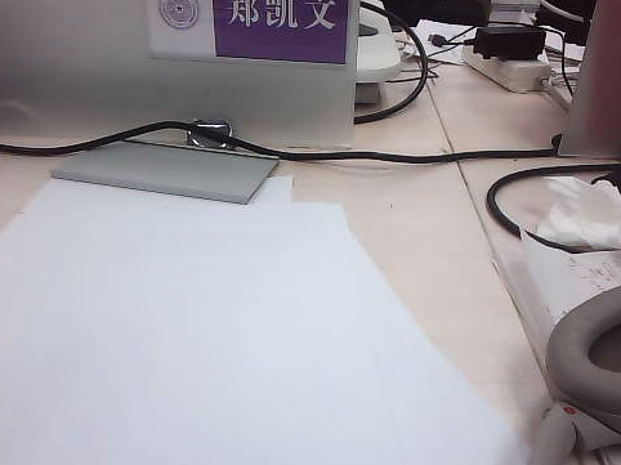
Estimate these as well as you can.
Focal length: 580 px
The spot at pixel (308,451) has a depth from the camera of two hundred seventy millimetres.
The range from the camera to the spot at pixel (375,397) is three hundred one millimetres.
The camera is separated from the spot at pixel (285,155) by five hundred sixty-two millimetres.
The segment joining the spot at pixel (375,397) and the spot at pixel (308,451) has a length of forty-nine millimetres.
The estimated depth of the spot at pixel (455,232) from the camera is four hundred fifty-three millimetres.
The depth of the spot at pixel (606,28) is five hundred thirty-one millimetres.
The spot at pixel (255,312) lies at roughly three hundred sixty-one millimetres from the camera.
